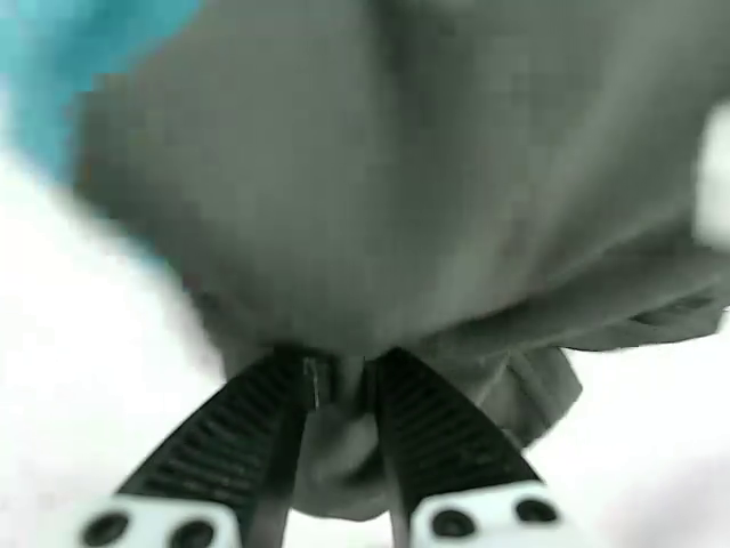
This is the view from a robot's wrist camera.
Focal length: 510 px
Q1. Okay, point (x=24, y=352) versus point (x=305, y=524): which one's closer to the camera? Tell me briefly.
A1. Looks like point (x=24, y=352).

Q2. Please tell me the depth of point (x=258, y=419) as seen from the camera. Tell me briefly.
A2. Roughly 9.8 cm from the viewpoint.

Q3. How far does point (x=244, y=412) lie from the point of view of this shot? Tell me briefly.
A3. Approximately 9.9 cm.

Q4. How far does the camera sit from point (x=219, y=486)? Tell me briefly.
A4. Around 8.3 cm.

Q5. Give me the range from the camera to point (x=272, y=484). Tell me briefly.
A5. About 8.8 cm from the camera.

